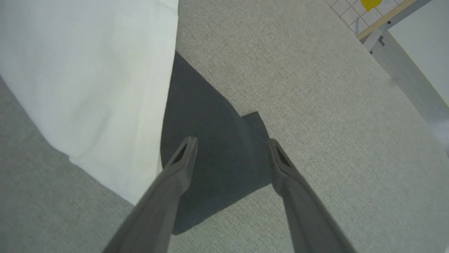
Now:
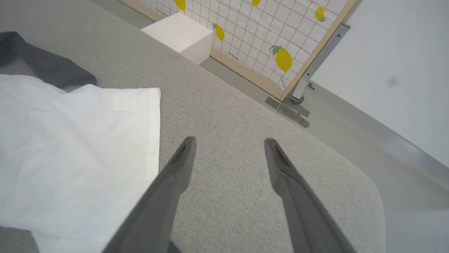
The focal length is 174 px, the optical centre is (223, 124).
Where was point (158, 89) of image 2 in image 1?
out of view
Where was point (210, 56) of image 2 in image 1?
out of view
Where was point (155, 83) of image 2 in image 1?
out of view
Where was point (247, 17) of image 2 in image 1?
out of view
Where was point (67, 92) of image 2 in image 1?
out of view
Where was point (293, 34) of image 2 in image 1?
out of view
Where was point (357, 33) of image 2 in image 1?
out of view
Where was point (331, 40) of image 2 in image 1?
out of view
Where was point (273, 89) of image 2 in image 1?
hidden
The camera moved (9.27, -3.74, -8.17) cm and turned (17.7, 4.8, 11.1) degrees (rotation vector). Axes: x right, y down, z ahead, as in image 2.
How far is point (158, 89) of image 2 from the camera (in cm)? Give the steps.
Match in image 1: out of view, so can't triangulate
Estimated depth ≈ 33.4 cm
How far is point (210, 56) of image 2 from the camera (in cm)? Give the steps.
Match in image 1: out of view, so can't triangulate
Estimated depth ≈ 102.8 cm
